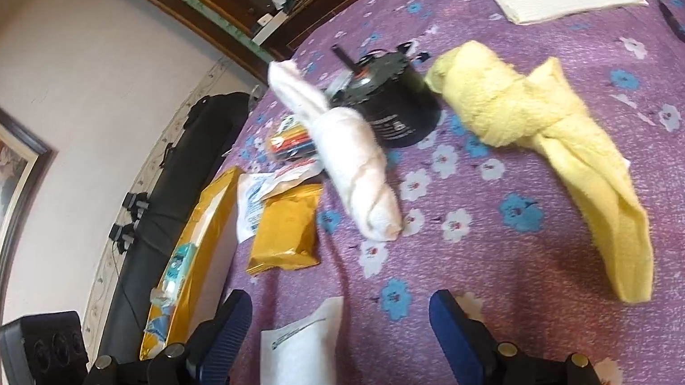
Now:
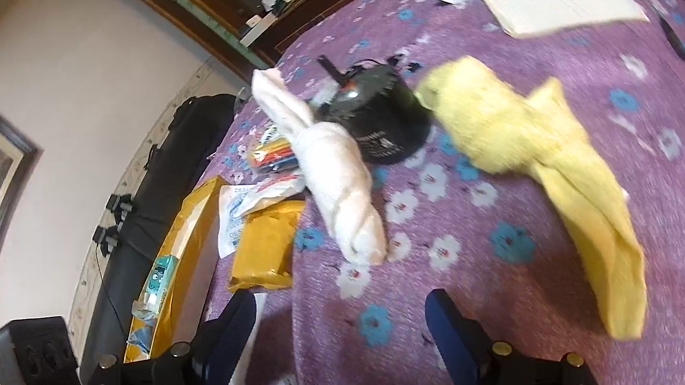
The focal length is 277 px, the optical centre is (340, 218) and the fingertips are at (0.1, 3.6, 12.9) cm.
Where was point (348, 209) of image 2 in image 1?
[363, 186]
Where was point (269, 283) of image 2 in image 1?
[287, 264]
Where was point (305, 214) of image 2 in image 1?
[323, 198]
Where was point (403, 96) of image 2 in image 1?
[413, 81]
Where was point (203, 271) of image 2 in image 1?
[222, 257]
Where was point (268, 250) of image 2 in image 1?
[287, 231]
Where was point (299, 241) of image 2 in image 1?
[318, 224]
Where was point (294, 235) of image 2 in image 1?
[312, 216]
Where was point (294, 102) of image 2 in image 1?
[310, 90]
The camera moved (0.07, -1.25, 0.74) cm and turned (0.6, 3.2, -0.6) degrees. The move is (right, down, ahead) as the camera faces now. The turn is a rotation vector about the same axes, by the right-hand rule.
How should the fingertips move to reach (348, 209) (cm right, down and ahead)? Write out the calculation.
Match in image 1: (363, 186)
Lens distortion: small
Without the rotation = (363, 186) rotated by (-0.6, -3.2, 0.6) degrees = (348, 189)
Disparity in y = 189 - 209 = -20 px
Pixels from centre = 189 - 218 = -29 px
Depth = (focal length * move down - pixels from centre * move ahead) / disparity = (277 * (-1.25) - (-29) * 0.74) / (-20) = (-346.25 - (-21.46)) / (-20) = -324.79 / (-20) = 16.2 cm
Right of the camera = (x - centre x) * depth / focal length = (348 - 340) * 16.2 / 277 = 0.5 cm
Down from the camera = (y - centre y) * depth / focal length = (209 - 218) * 16.2 / 277 = -0.5 cm
From the fingertips = (right, down, depth) - fingertips = (0.5, -0.5, 16.2) - (0.1, 3.6, 12.9) = (0.4, -4.1, 3.3) cm
Would the fingertips close on that exact spot? no
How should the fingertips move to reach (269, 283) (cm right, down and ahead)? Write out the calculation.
Match in image 1: (287, 264)
Lens distortion: too large to triangulate
Depth ≈ 20.2 cm
Right of the camera ≈ -5.5 cm
Down from the camera ≈ 5.0 cm
From the fingertips = (right, down, depth) - fingertips = (-5.5, 5.0, 20.2) - (0.1, 3.6, 12.9) = (-5.6, 1.4, 7.3) cm
Would the fingertips close on that exact spot? no
